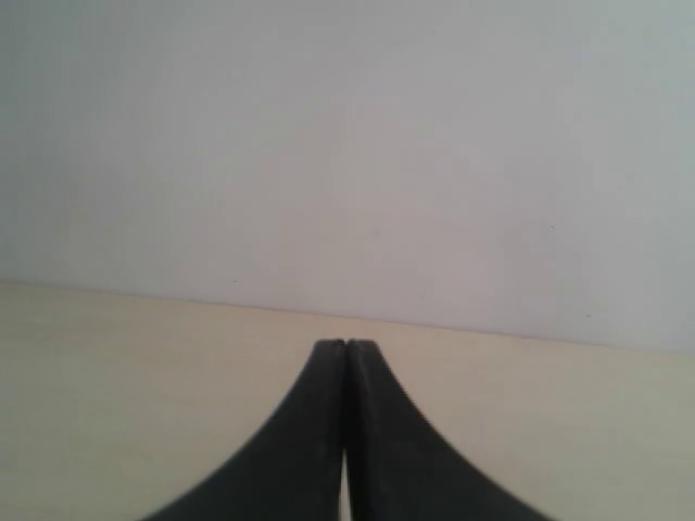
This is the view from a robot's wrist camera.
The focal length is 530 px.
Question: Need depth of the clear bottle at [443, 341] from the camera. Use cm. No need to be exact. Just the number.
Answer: not in the image

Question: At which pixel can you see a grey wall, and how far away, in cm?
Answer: [349, 141], 61 cm

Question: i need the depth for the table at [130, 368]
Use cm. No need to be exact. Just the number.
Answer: 52

